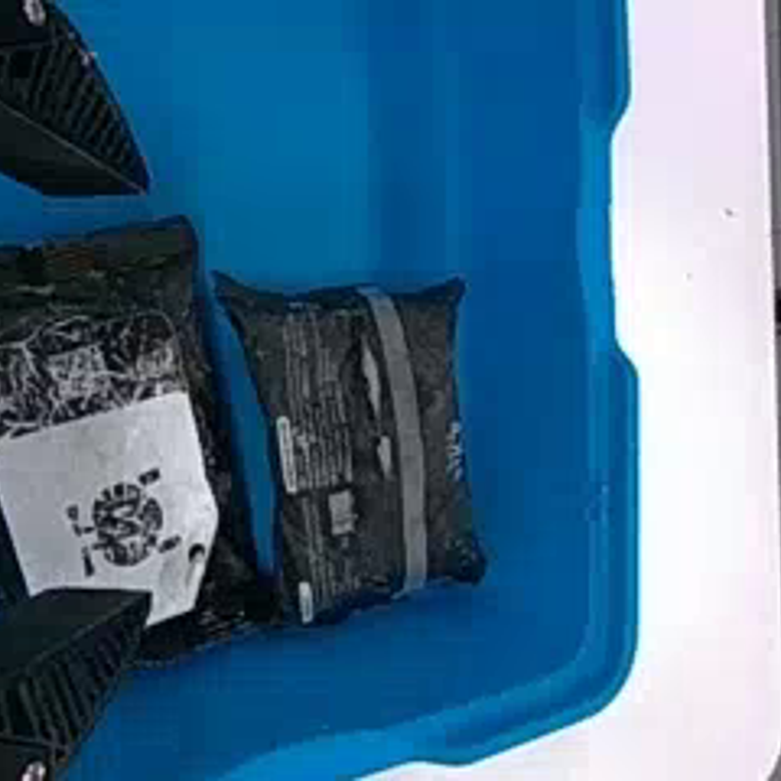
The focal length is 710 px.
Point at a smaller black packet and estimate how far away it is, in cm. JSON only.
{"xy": [356, 473], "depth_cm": 21.6}
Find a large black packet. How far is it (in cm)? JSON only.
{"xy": [109, 489], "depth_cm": 20.1}
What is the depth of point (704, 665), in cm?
36.9
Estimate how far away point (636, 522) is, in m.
0.24
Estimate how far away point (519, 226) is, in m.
0.26
